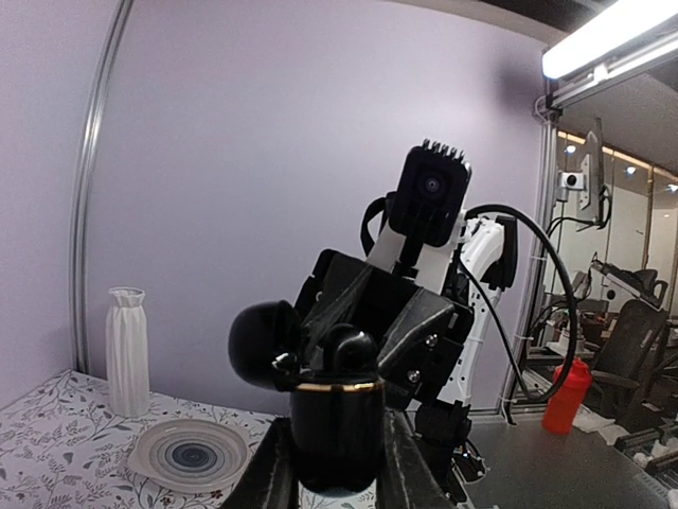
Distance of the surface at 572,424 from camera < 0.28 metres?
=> Nope
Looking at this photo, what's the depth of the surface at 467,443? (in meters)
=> 0.613 metres
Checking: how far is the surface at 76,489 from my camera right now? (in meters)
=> 0.336 metres
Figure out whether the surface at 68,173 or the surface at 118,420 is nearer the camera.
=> The surface at 118,420
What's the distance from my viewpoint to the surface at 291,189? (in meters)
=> 0.703 metres
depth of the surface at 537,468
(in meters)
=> 0.518 metres
